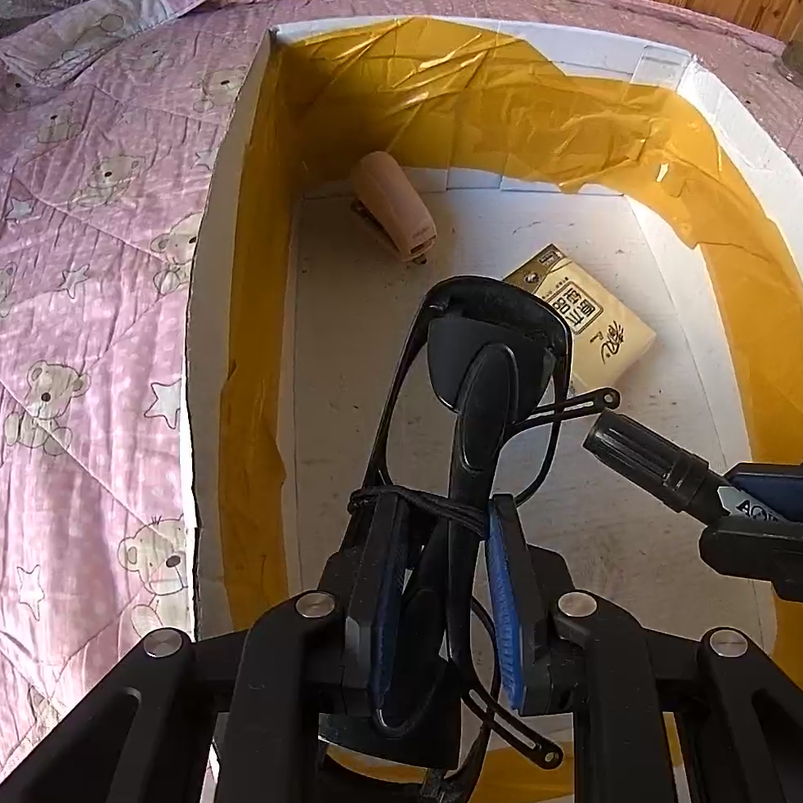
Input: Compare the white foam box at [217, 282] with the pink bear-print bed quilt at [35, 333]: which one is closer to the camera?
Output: white foam box
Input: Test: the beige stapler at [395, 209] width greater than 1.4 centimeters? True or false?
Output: True
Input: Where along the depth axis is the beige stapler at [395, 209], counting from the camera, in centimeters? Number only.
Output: 25.1
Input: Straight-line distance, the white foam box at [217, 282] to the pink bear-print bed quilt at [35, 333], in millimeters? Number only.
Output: 209
